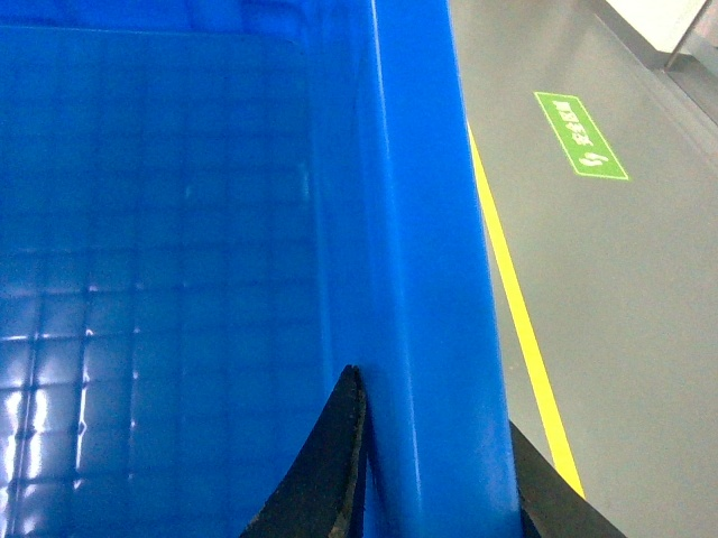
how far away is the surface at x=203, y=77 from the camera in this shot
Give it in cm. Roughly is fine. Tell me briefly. Its depth is about 25 cm.
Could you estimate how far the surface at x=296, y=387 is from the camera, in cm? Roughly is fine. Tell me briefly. It's roughly 21 cm from the lens.
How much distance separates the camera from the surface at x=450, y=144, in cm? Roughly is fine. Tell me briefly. That's 7 cm.
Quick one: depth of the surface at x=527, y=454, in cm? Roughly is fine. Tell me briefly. That's 7 cm.
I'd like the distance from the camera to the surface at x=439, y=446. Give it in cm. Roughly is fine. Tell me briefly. I'd estimate 6 cm.
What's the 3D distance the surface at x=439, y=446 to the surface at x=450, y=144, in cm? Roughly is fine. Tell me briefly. roughly 5 cm
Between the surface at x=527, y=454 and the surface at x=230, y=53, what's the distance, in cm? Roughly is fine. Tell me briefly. 26 cm or so.
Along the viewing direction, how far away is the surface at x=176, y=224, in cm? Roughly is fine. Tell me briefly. Depth: 23 cm.
